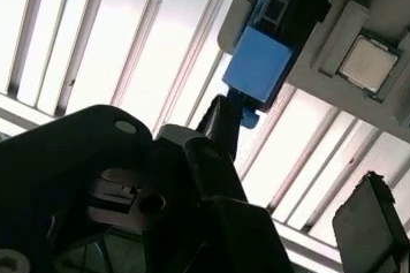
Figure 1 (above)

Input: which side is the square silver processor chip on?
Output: right
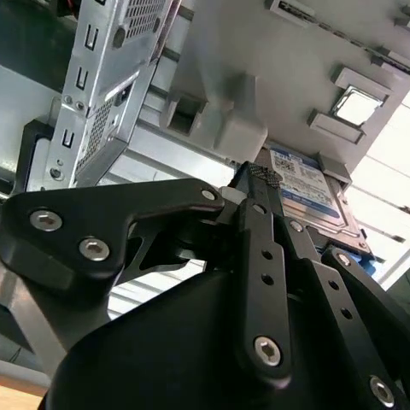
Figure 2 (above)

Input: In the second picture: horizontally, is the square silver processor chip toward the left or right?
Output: right
